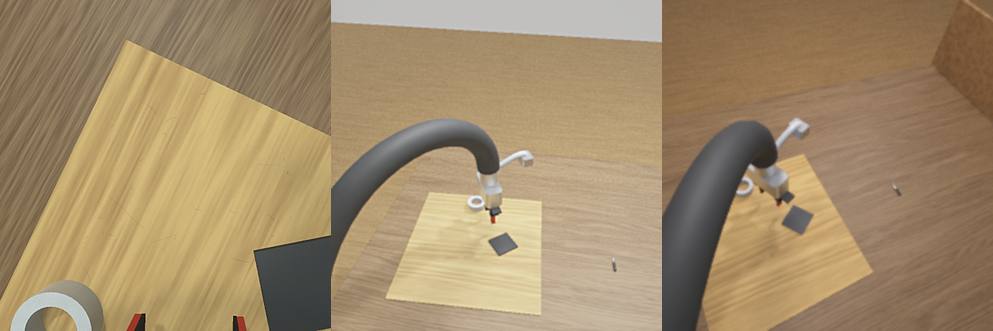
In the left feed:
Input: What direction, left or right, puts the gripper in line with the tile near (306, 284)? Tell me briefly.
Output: Confirmed: right.
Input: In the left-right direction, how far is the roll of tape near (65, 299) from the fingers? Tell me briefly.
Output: Maybe 0.075 metres to the left.
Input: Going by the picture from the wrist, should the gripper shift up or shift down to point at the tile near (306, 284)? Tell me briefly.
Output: It has to go up to point at the tile near (306, 284).
